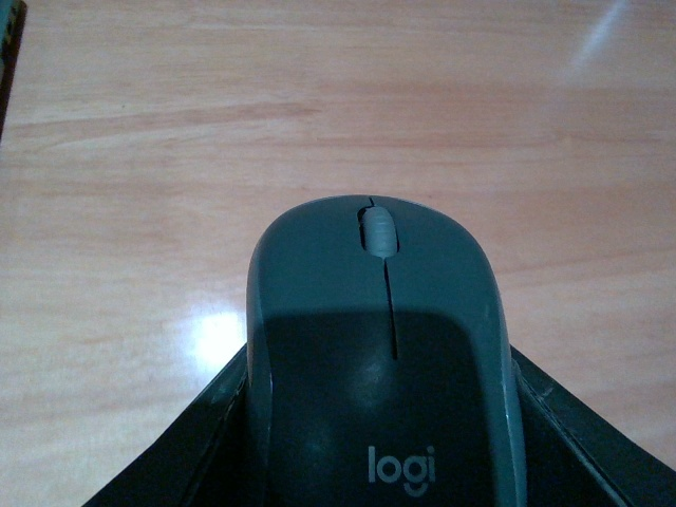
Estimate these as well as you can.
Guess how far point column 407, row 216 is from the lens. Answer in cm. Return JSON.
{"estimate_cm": 9.8}
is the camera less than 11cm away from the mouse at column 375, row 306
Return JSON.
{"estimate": true}
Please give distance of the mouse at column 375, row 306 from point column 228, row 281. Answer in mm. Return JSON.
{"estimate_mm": 86}
